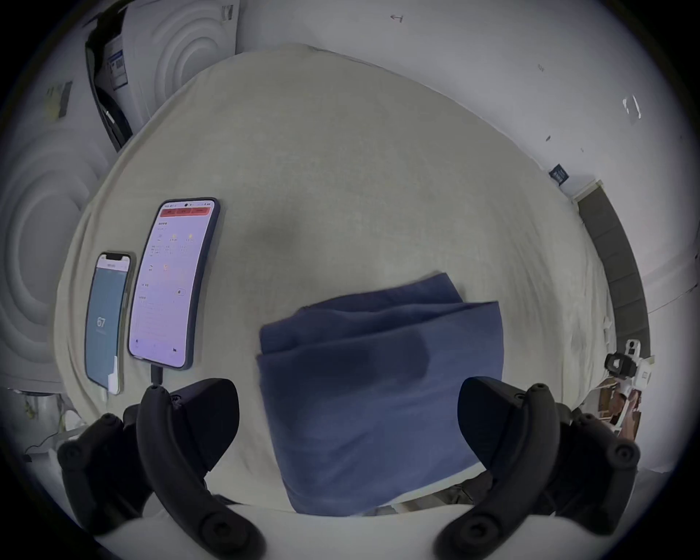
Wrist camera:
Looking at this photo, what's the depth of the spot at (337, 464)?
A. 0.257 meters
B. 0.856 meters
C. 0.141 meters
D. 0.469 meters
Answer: C. 0.141 meters
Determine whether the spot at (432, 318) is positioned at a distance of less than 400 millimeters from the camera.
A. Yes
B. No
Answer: A. Yes
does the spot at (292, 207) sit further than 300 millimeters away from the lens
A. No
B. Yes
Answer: A. No
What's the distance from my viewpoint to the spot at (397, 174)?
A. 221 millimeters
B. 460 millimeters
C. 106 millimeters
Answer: A. 221 millimeters
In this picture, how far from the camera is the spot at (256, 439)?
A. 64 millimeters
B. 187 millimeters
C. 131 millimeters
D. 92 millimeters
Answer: C. 131 millimeters
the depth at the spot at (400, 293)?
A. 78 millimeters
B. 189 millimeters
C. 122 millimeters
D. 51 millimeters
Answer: B. 189 millimeters
